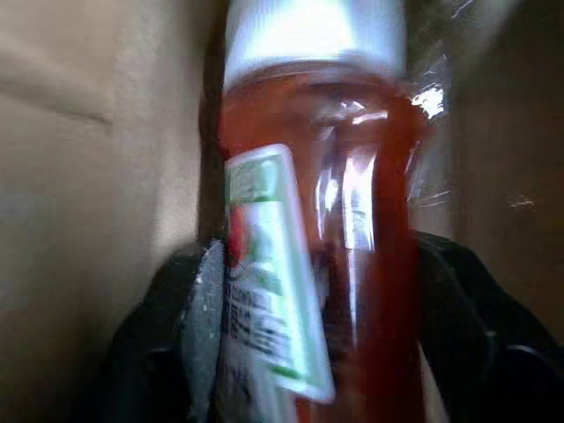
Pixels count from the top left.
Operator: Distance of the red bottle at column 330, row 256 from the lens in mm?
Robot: Around 73 mm
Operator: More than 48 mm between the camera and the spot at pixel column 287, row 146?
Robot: Yes
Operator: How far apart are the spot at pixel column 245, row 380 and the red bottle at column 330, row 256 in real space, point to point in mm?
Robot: Around 36 mm
